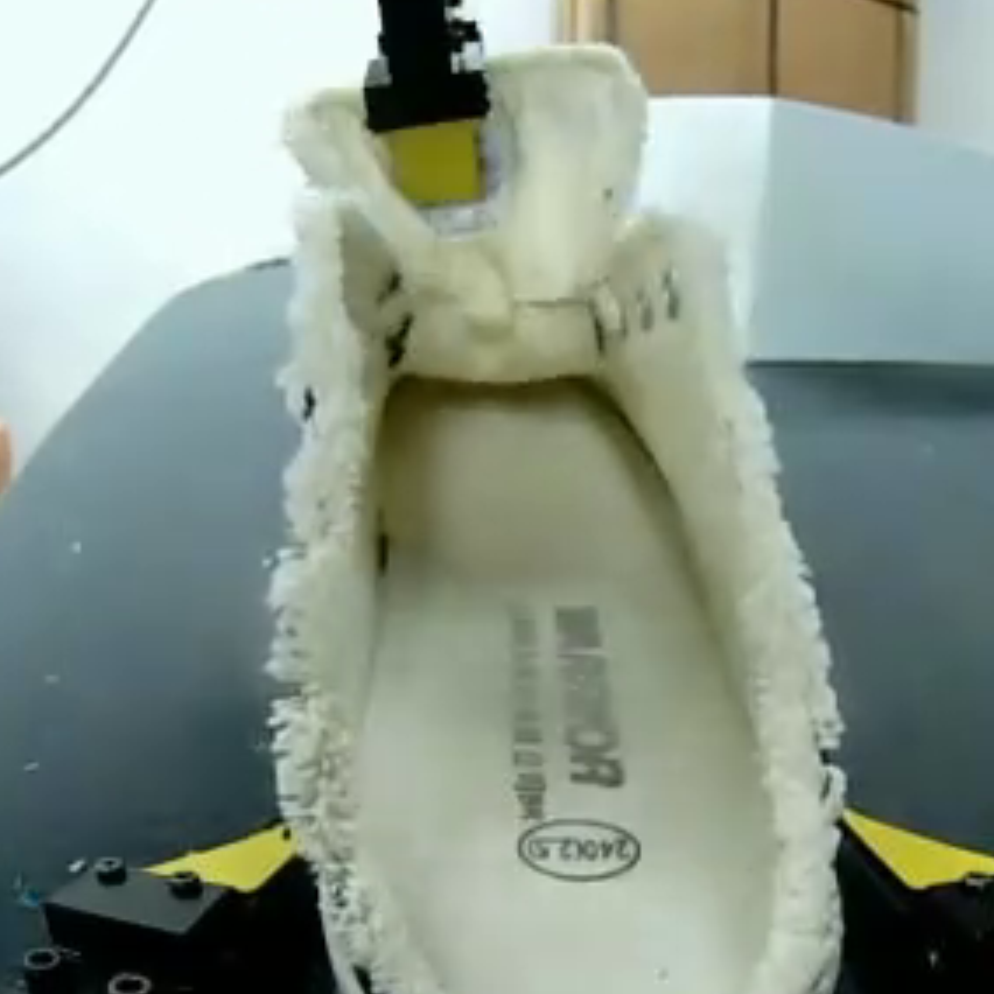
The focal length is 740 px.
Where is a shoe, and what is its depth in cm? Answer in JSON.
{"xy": [558, 726], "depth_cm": 12.0}
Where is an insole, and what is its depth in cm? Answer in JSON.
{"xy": [565, 820], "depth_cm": 10.5}
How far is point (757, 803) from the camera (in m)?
0.105
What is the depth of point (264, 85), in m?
1.130
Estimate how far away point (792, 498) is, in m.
0.250
